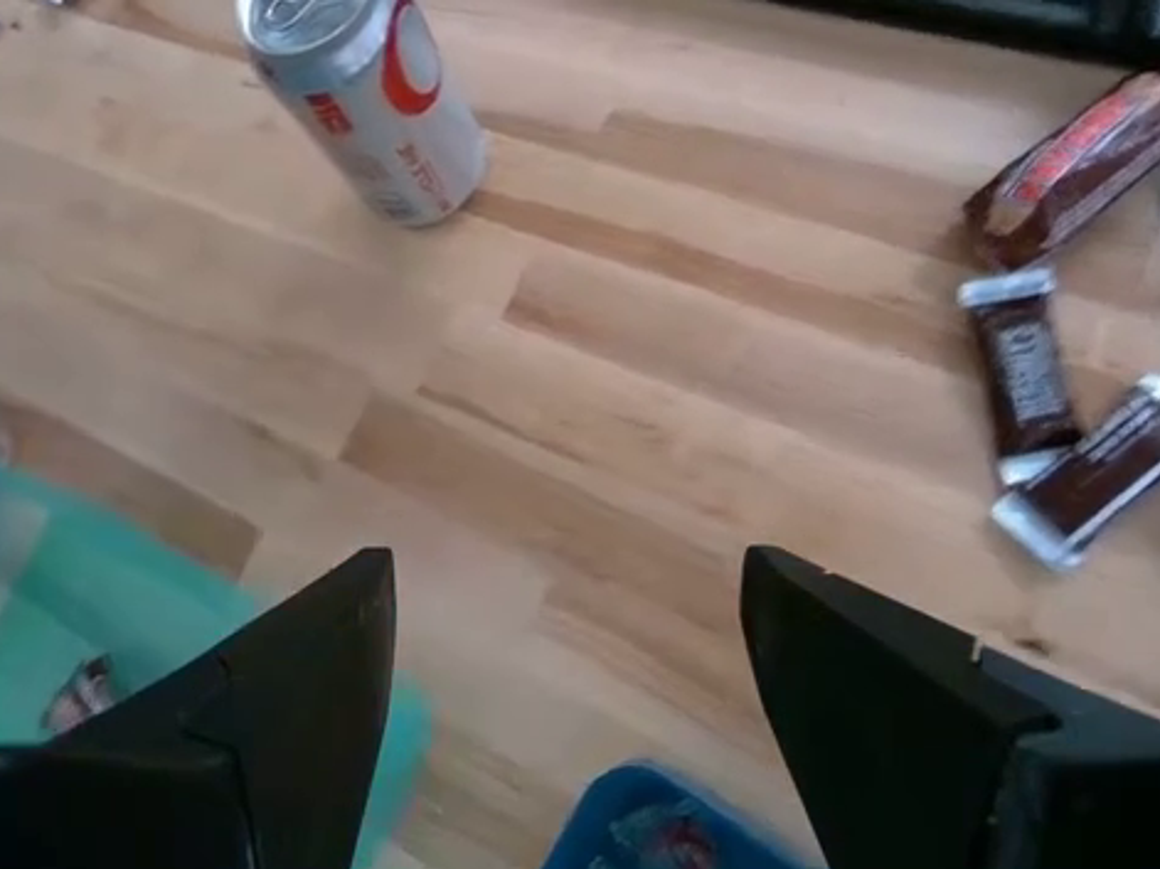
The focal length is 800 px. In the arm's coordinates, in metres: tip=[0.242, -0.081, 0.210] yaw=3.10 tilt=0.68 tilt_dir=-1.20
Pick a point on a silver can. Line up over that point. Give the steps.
Silver can: at (346, 52)
Where the gripper would land: (708, 627)
Gap right in the picture ≈ -0.103 m
Gap up in the picture ≈ 0.194 m
Picture right, in the arm's axes = (cos(yaw), sin(yaw)) = (cos(3.10), sin(3.10)) = (-0.999, 0.042)
Picture up, in the arm's axes = (-sin(yaw), cos(yaw)) = (-0.042, -0.999)
Move = gap right × picture right + gap up × picture up = -0.103 × (-0.999, 0.042) + 0.194 × (-0.042, -0.999) = (0.095, -0.198) m
Target = tip + move = (0.242, -0.081) + (0.095, -0.198) = (0.337, -0.279) m
Distance to move = √(0.095² + (-0.198)²) = 0.220 m
Lined up before moving (within 0.02 m)? 0.220 ≥ 0.02, so no
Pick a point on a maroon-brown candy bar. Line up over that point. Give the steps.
Maroon-brown candy bar: at (1062, 183)
Where the gripper would land: (708, 627)
Gap right in the picture ≈ 0.139 m
Gap up in the picture ≈ 0.158 m
Picture right, in the arm's axes = (cos(yaw), sin(yaw)) = (cos(3.10), sin(3.10)) = (-0.999, 0.042)
Picture up, in the arm's axes = (-sin(yaw), cos(yaw)) = (-0.042, -0.999)
Move = gap right × picture right + gap up × picture up = 0.139 × (-0.999, 0.042) + 0.158 × (-0.042, -0.999) = (-0.145, -0.152) m
Target = tip + move = (0.242, -0.081) + (-0.145, -0.152) = (0.097, -0.233) m
Distance to move = √((-0.145)² + (-0.152)²) = 0.210 m
Lined up before moving (within 0.02 m)? 0.210 ≥ 0.02, so no
